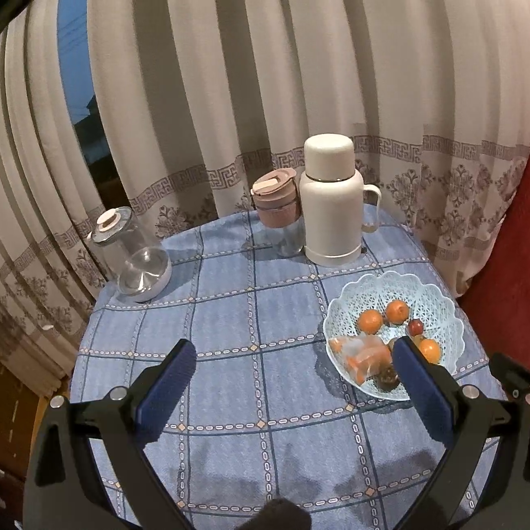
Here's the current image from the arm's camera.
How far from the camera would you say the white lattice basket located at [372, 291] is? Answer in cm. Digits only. 41.2
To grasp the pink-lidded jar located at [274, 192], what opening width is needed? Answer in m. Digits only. 0.080
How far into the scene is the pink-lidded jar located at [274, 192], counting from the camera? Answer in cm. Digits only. 42.2
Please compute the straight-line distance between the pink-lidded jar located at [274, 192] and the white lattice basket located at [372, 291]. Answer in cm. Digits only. 23.9
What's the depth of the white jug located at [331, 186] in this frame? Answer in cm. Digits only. 39.8
